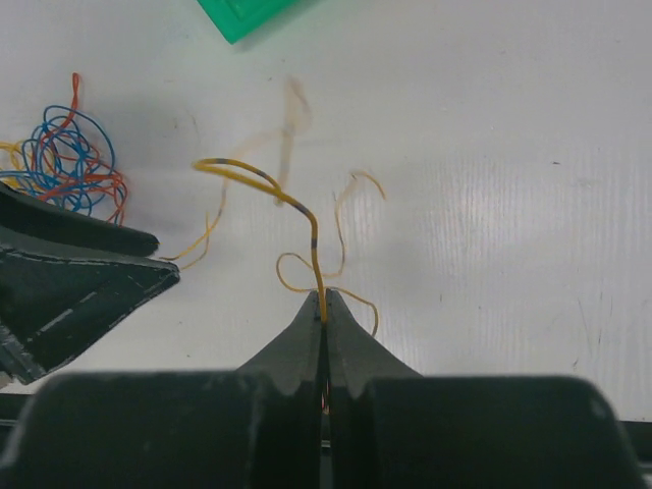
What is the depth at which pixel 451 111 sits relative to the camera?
27.7 centimetres

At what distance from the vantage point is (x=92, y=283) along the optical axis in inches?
7.70

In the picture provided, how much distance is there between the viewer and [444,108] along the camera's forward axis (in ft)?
0.909

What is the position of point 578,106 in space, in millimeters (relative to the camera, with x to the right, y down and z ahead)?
(166, -95, 261)

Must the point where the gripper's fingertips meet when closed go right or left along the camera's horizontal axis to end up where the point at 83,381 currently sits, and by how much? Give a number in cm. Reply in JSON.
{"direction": "left", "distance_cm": 1.9}

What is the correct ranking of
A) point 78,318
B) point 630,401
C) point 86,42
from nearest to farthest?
1. point 78,318
2. point 630,401
3. point 86,42

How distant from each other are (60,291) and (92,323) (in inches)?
0.91

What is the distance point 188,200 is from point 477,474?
1.063ft

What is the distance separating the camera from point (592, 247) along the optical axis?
0.268 metres

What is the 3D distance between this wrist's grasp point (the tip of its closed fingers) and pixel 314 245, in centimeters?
15.5

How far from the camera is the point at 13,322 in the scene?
0.568 ft

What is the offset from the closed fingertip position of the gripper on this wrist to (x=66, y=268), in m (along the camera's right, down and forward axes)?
(-0.121, -0.009, 0.036)

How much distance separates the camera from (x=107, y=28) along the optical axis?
1.052 feet

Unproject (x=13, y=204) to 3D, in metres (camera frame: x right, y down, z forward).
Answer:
(-0.155, -0.023, 0.194)

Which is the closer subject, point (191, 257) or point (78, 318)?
point (78, 318)

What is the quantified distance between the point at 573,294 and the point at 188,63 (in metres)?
0.333

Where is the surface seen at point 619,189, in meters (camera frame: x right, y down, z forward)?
(0.194, -0.040, 0.261)

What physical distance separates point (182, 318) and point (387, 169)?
20.7 cm

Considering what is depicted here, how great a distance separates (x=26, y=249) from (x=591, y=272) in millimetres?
327

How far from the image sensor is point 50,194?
34.3 centimetres

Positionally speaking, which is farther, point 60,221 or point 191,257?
point 191,257

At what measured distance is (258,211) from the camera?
1.024 ft

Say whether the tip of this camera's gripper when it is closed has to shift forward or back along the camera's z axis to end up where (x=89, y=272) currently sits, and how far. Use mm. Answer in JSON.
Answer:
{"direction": "forward", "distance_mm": 44}

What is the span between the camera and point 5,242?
165mm

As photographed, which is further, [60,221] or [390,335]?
[390,335]

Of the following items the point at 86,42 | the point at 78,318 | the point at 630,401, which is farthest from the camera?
the point at 86,42

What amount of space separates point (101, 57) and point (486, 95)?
30.5cm
